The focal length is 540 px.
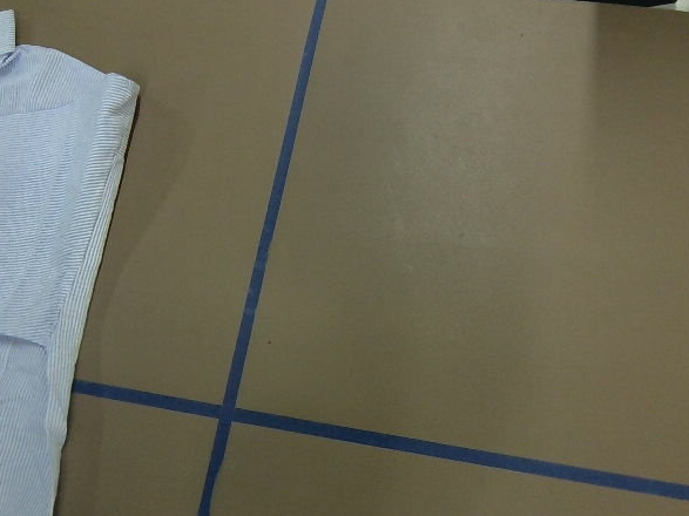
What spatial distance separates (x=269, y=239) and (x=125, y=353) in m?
0.14

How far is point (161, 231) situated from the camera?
45.1cm

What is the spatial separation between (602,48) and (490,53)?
0.319ft

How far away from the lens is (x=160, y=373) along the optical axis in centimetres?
41.8

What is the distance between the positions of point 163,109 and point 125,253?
0.14 m

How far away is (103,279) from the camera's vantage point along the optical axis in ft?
1.45

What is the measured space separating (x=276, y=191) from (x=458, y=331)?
0.19 metres

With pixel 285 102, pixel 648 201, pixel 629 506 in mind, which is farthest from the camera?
pixel 285 102

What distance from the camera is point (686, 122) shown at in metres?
0.45

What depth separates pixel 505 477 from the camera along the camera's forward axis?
1.253 feet

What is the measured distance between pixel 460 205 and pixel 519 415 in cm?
16.7

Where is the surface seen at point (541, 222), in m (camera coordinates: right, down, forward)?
(0.157, -0.029, 0.432)

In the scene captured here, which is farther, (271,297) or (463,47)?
(463,47)

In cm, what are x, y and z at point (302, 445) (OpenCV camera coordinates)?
(-3.1, 13.7, 39.7)

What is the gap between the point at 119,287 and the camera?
440 mm

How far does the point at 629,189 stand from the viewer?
0.43 m

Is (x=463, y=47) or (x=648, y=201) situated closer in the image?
(x=648, y=201)

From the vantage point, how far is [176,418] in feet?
1.34

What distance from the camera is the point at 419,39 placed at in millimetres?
486

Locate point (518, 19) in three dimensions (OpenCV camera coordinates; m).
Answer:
(0.156, -0.214, 0.485)

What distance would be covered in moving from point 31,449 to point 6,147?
263 mm

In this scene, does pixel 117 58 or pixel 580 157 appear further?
pixel 117 58

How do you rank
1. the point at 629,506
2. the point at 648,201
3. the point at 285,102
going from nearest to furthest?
the point at 629,506
the point at 648,201
the point at 285,102
